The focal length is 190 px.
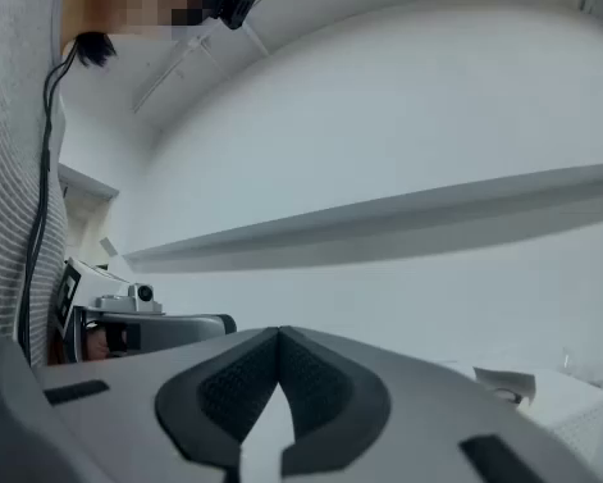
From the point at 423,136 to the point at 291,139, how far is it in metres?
0.551

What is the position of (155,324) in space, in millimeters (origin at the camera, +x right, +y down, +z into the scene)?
(-98, 58, 104)

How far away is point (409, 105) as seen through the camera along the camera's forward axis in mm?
614

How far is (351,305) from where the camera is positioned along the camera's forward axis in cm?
72.2

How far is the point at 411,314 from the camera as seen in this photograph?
61.9 centimetres

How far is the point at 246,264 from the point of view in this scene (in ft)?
3.275

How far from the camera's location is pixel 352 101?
0.744m

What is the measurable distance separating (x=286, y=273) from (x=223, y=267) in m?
0.432

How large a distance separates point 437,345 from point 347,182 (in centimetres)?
62.1

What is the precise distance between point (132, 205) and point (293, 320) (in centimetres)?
242.7

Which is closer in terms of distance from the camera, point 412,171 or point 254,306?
point 412,171

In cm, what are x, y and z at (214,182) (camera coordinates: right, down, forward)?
(-50.2, -34.6, 102.1)

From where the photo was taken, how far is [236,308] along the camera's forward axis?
957mm

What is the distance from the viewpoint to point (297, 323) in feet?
2.601

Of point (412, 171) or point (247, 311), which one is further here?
point (247, 311)

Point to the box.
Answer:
[569,405]

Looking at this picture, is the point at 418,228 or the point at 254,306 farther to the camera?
the point at 254,306

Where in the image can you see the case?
(503,384)

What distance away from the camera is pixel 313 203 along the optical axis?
680 mm
